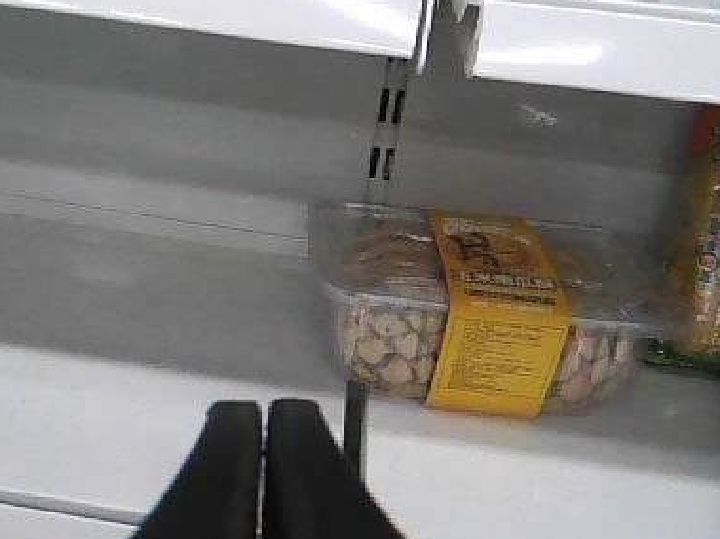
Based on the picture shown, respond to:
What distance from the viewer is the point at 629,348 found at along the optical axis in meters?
0.612

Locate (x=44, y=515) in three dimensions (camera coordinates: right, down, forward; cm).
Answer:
(-17.0, 13.4, 49.9)

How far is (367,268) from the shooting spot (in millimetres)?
616

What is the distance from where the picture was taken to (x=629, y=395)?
2.250ft

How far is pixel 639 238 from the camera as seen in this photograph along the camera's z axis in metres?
0.782

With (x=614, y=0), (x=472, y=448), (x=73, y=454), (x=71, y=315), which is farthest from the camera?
(x=71, y=315)

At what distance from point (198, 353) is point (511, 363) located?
214 millimetres

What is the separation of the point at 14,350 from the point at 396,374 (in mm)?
260

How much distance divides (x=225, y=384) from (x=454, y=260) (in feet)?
0.569

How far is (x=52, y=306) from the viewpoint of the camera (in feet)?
2.241

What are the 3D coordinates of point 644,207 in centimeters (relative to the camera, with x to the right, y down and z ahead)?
(22.7, -5.0, 77.5)

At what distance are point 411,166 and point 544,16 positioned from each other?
427mm

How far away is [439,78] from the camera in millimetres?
735

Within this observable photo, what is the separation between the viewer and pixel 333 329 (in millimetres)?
624

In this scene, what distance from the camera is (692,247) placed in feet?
2.352

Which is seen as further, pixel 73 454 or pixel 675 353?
pixel 675 353

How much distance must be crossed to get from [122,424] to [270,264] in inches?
9.99

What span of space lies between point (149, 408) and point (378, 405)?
15.1 cm

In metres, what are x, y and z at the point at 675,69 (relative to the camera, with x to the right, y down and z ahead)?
(0.113, -0.073, 0.349)

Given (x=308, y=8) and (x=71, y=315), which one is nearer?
(x=308, y=8)

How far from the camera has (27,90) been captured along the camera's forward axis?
75.9 cm

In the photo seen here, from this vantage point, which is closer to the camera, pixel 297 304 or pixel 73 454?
pixel 73 454

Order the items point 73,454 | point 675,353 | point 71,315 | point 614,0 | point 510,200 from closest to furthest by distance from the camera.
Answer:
point 614,0 < point 73,454 < point 71,315 < point 675,353 < point 510,200
